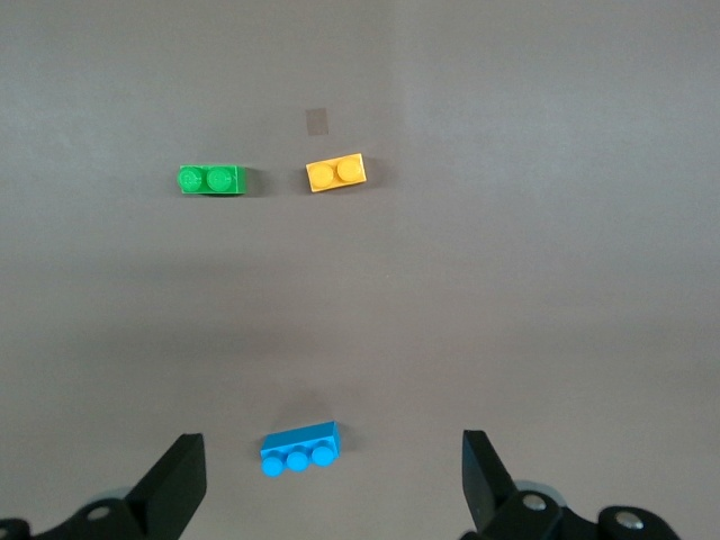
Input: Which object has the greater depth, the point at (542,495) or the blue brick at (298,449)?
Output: Looks like the blue brick at (298,449).
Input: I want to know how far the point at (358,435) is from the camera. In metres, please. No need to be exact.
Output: I'd say 0.58 metres.
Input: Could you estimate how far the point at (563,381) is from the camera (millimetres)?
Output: The depth is 573 millimetres.
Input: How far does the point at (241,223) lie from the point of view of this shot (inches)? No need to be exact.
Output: Approximately 21 inches.
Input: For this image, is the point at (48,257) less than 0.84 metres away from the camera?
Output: Yes
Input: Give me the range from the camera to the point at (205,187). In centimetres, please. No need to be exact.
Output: 48 centimetres from the camera.
